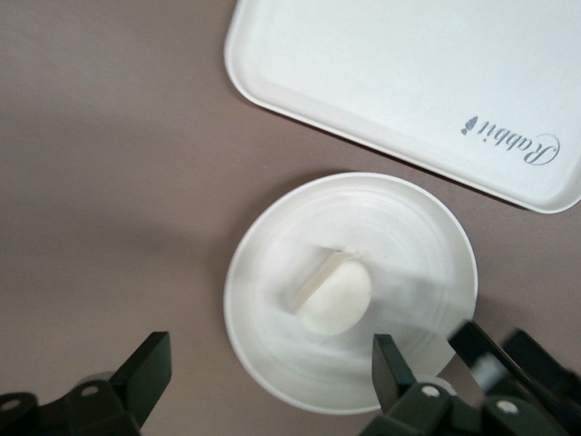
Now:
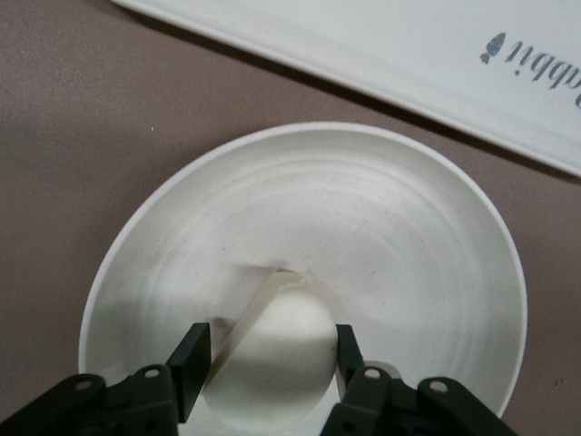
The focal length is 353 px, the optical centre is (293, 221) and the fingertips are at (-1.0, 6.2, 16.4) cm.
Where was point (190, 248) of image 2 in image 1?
[282, 234]
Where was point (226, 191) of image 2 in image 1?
[305, 204]
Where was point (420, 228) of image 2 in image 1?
[417, 232]
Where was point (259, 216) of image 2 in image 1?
[321, 219]
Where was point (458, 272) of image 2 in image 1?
[439, 261]
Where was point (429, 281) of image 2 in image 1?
[421, 264]
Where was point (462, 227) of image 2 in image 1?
[442, 233]
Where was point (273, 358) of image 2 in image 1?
[337, 296]
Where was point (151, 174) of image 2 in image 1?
[264, 192]
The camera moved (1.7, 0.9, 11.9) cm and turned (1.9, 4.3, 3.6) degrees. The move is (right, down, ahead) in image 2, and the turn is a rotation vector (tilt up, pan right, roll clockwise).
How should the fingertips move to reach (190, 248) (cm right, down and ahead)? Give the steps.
Same point in image 1: (282, 234)
Lens distortion: small
Corrected for the turn = (282, 234) rotated by (-1.9, -4.3, -3.6) degrees = (257, 247)
Disparity in x = 257 - 190 = 67 px
Pixels from centre = 257 - 293 = -36 px
Depth = (focal length * move right - pixels from centre * move ahead) / disparity = (353 * 1.7 - (-36) * 11.9) / 67 = (600.1 - (-428.4)) / 67 = 1028.5 / 67 = 15.4 cm
Right of the camera = (x - centre x) * depth / focal length = (190 - 293) * 15.4 / 353 = -4.5 cm
Down from the camera = (y - centre y) * depth / focal length = (248 - 221) * 15.4 / 353 = 1.2 cm
From the fingertips = (right, down, depth) - fingertips = (-4.5, 1.2, 15.4) - (-1.0, 6.2, 16.4) = (-3.5, -5.0, -1.0) cm
Between the fingers? no
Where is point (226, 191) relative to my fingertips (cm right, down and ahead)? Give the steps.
Same point in image 1: (305, 204)
Lens distortion: small
Corrected for the turn = (305, 204) rotated by (-1.9, -4.3, -3.6) degrees = (278, 216)
Disparity in x = 278 - 226 = 52 px
Pixels from centre = 278 - 293 = -15 px
Depth = (focal length * move right - pixels from centre * move ahead) / disparity = (353 * 1.7 - (-15) * 11.9) / 52 = (600.1 - (-178.5)) / 52 = 778.6 / 52 = 15.0 cm
Right of the camera = (x - centre x) * depth / focal length = (226 - 293) * 15.0 / 353 = -2.8 cm
Down from the camera = (y - centre y) * depth / focal length = (191 - 221) * 15.0 / 353 = -1.3 cm
From the fingertips = (right, down, depth) - fingertips = (-2.8, -1.3, 15.0) - (-1.0, 6.2, 16.4) = (-1.8, -7.5, -1.4) cm
Between the fingers? no
